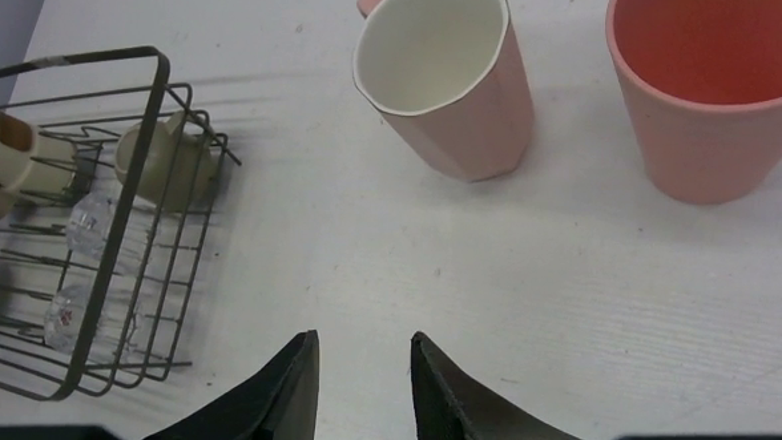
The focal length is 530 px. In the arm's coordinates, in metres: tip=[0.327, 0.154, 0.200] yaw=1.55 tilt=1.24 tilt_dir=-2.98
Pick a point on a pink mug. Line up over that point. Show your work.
Pink mug: pixel (438, 57)
Spot straight below the gripper: (515, 392)
Offset right in the image ~ -0.009 m
Offset up in the image ~ 0.182 m
Image right, in the arm's axes = (cos(yaw), sin(yaw)) = (cos(1.55), sin(1.55)) = (0.021, 1.000)
Image up, in the arm's axes = (-sin(yaw), cos(yaw)) = (-1.000, 0.021)
Move = offset right * image right + offset up * image up = -0.009 * (0.021, 1.000) + 0.182 * (-1.000, 0.021) = (-0.182, -0.005) m
Goal = tip + move = (0.327, 0.154) + (-0.182, -0.005) = (0.145, 0.149) m
Length of the move = sqrt((-0.182)**2 + (-0.005)**2) = 0.182 m
Already lined up (within 0.02 m)? 0.182 >= 0.02, so no
